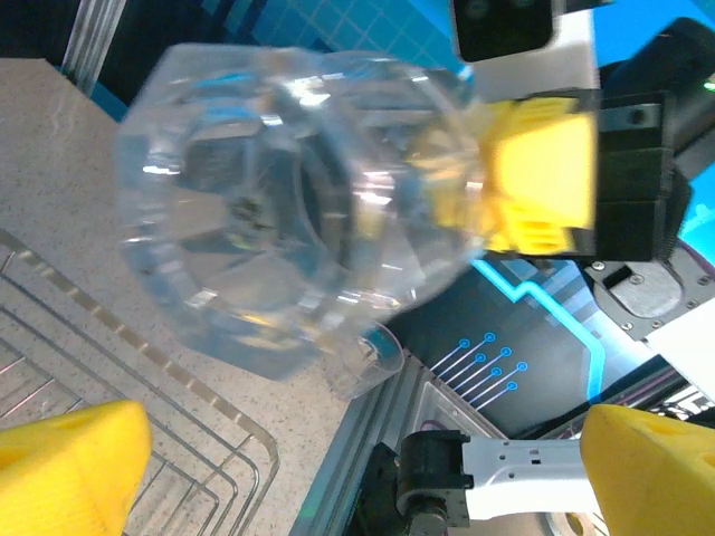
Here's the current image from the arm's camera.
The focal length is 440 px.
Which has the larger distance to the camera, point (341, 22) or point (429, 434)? point (341, 22)
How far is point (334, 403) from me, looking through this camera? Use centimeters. 58.0cm
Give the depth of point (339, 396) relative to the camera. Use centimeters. 59.2cm
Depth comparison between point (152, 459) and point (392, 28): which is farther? point (392, 28)
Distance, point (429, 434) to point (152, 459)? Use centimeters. 26.5cm
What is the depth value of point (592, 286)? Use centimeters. 26.3cm
